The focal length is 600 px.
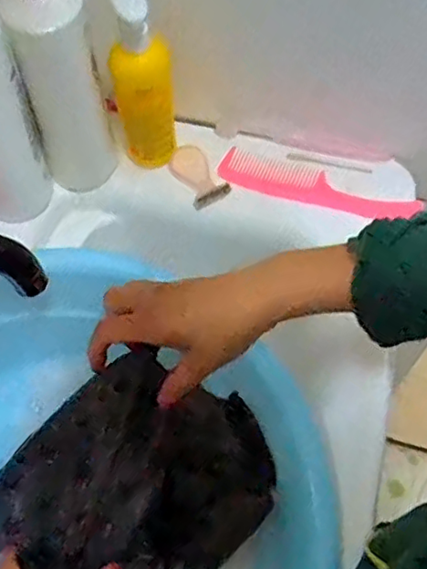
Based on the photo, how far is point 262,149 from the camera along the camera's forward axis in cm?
66.3

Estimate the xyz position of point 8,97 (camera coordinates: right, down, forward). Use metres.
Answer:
(-0.180, -0.165, 0.510)

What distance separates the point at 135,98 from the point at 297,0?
0.642 feet

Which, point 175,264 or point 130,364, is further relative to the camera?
point 175,264

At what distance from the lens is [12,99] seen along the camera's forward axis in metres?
0.512

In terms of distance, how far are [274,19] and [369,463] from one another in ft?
1.434

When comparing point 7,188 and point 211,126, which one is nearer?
point 7,188

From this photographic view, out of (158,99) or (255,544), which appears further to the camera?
(158,99)

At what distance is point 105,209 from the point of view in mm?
642

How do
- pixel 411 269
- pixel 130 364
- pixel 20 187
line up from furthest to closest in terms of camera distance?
1. pixel 20 187
2. pixel 130 364
3. pixel 411 269

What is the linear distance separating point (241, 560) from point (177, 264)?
29.8 centimetres

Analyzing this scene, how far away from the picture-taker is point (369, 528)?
0.458 meters

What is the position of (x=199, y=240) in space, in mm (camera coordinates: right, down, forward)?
(-15, -48, 637)

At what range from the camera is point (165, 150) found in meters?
0.622

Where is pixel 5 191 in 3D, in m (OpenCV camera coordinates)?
(-0.212, -0.094, 0.594)

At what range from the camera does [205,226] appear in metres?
0.631

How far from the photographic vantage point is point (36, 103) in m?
0.524

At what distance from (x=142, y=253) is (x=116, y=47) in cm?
22.1

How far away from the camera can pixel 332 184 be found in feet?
2.083

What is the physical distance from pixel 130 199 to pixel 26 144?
0.128 m

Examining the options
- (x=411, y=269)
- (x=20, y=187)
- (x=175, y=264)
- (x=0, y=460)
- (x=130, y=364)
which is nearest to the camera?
(x=411, y=269)

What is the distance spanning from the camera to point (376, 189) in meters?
0.629

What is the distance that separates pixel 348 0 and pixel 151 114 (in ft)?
0.712
